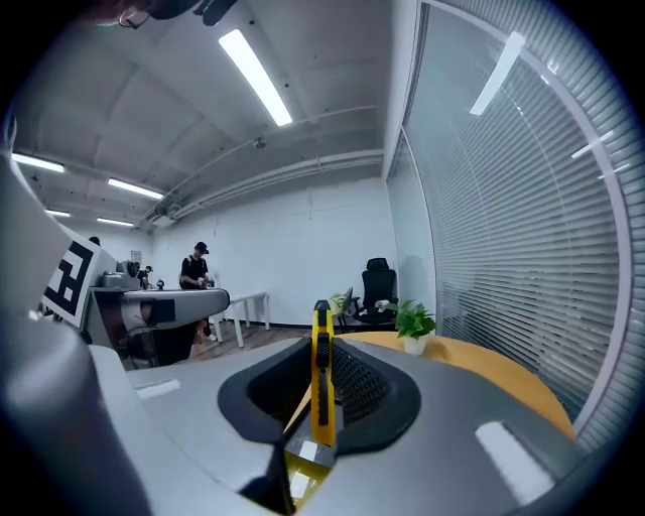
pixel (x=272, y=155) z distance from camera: 2.56m
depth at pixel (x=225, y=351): 1.75m
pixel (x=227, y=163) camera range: 2.59m
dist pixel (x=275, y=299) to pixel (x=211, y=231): 2.39m
